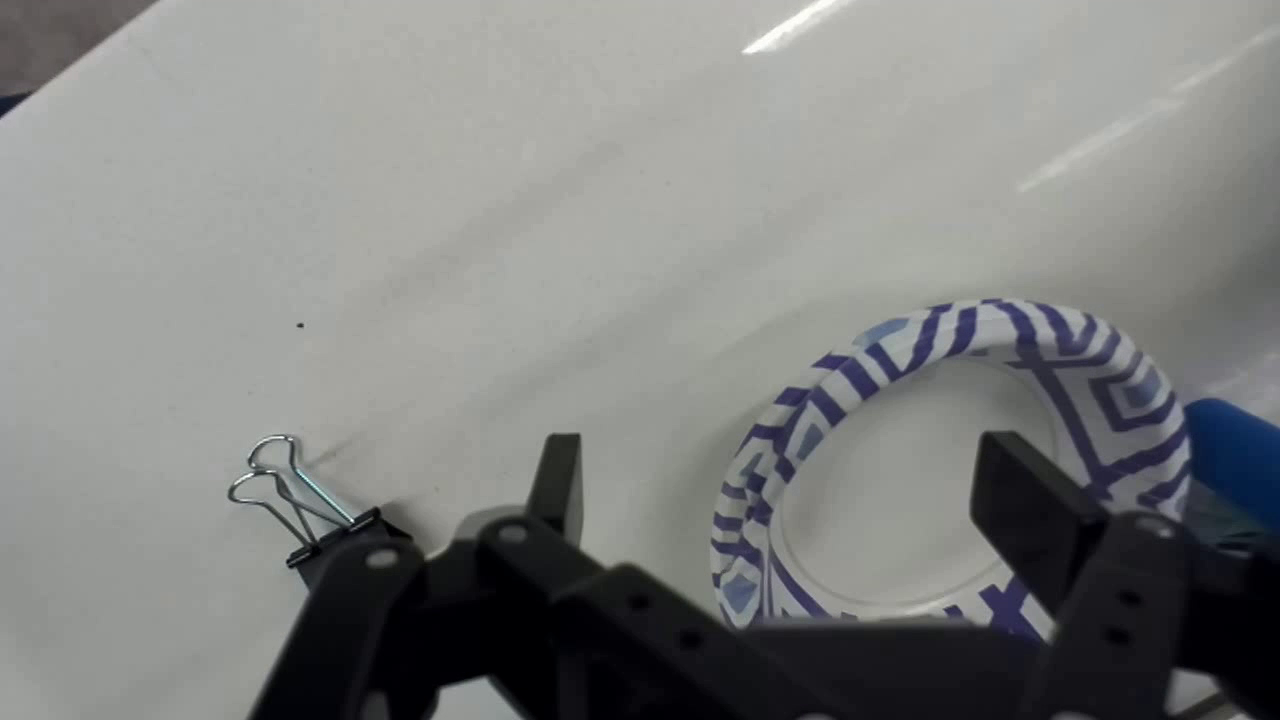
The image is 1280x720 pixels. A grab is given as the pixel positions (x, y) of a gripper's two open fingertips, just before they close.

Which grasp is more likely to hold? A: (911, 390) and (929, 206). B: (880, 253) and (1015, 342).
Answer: A

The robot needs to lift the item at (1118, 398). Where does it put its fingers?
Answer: [[989, 418], [996, 214]]

